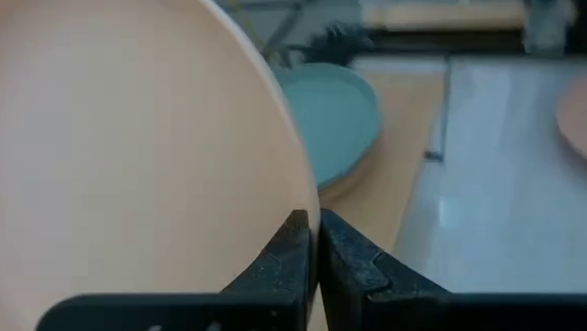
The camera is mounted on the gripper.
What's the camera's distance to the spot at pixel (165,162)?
125 millimeters
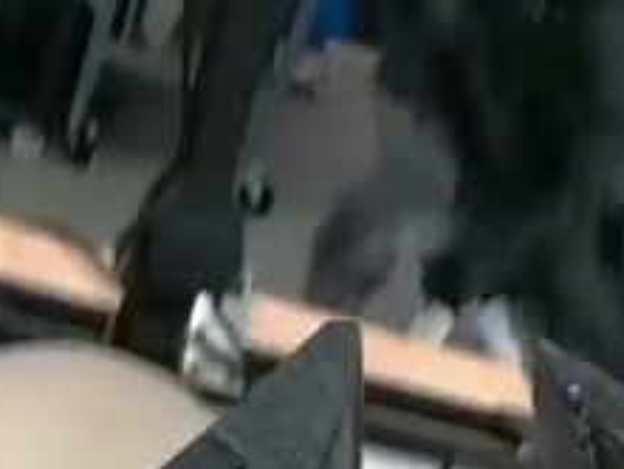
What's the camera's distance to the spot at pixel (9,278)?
753 millimeters
